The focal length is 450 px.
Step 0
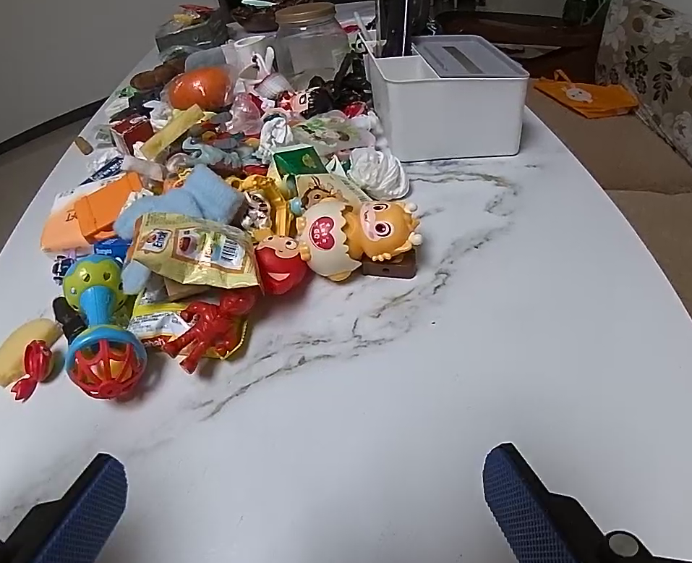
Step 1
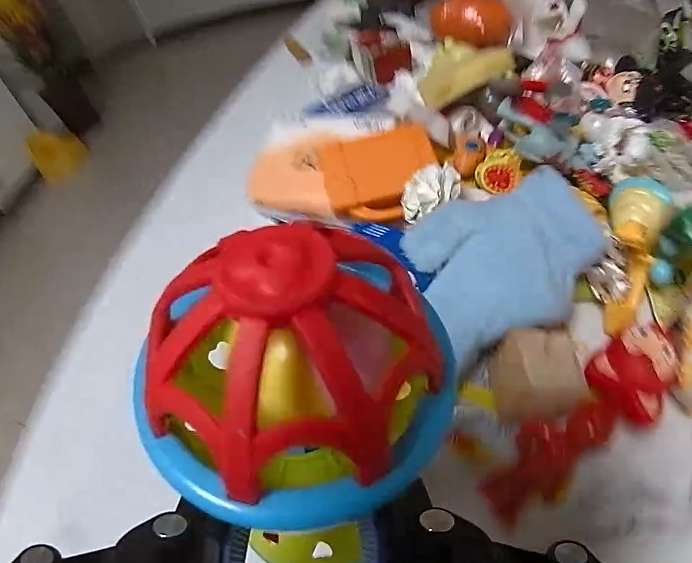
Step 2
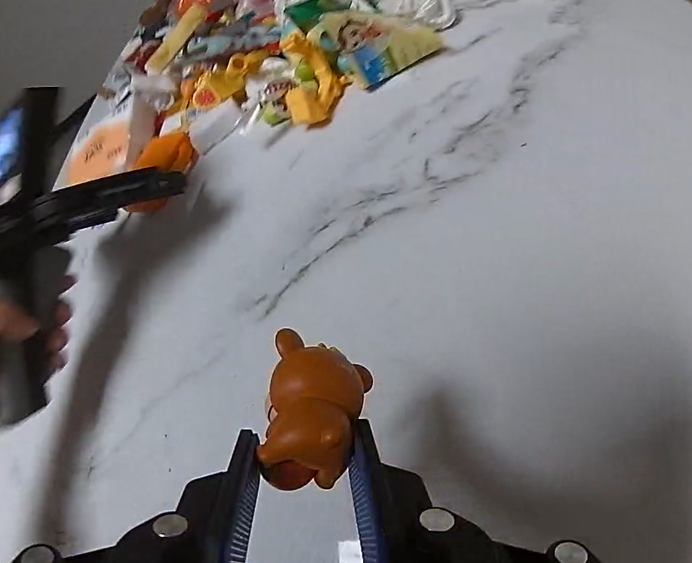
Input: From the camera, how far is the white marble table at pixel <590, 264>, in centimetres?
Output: The range from the camera to the white marble table at pixel <590, 264> is 19.3 cm.
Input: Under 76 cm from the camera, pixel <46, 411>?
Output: yes
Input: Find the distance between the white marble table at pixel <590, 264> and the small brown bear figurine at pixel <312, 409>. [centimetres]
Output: Measured in 3D, the distance from the white marble table at pixel <590, 264> to the small brown bear figurine at pixel <312, 409> is 15.5 cm.
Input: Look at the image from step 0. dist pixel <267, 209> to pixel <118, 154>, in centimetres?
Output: From pixel <267, 209> to pixel <118, 154> it is 38.3 cm.
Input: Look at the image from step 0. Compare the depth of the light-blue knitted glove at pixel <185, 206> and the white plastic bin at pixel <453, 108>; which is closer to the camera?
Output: Between the white plastic bin at pixel <453, 108> and the light-blue knitted glove at pixel <185, 206>, the nearer to the camera turns out to be the light-blue knitted glove.
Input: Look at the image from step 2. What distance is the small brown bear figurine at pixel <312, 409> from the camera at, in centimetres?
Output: The distance between the lens and the small brown bear figurine at pixel <312, 409> is 11.8 cm.
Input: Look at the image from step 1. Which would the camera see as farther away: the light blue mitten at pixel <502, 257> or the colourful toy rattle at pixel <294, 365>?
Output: Of the light blue mitten at pixel <502, 257> and the colourful toy rattle at pixel <294, 365>, the more distant from the viewpoint is the light blue mitten.
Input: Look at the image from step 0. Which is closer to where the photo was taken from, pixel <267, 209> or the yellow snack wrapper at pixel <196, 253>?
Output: Of the two, pixel <267, 209> and the yellow snack wrapper at pixel <196, 253>, the one nearest the camera is the yellow snack wrapper at pixel <196, 253>.
